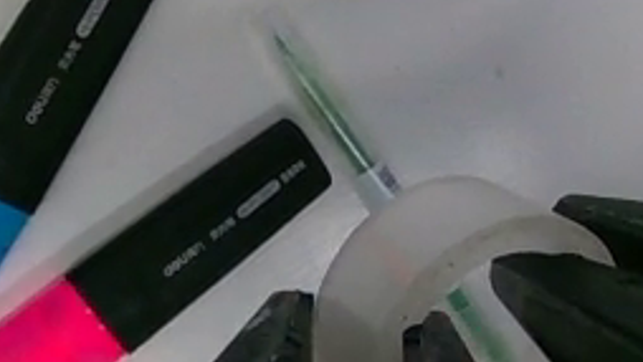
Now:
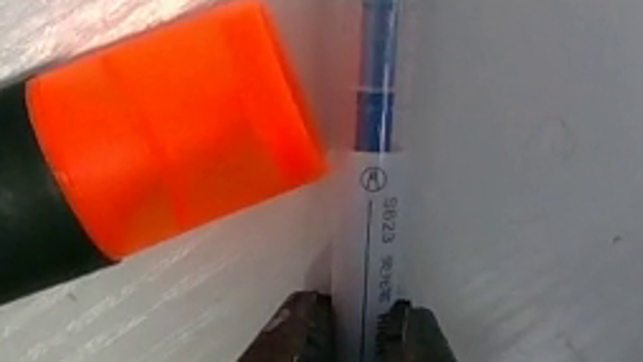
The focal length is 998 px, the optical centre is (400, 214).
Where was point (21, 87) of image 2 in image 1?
out of view
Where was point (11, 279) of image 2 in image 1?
out of view
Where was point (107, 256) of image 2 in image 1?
out of view
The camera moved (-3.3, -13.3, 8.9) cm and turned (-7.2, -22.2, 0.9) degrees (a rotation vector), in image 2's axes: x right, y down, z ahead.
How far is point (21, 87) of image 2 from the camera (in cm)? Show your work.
Same point in image 1: out of view, so can't triangulate
Estimated depth ≈ 12.9 cm
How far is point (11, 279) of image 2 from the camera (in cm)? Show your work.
Same point in image 1: out of view, so can't triangulate
Estimated depth ≈ 13.3 cm
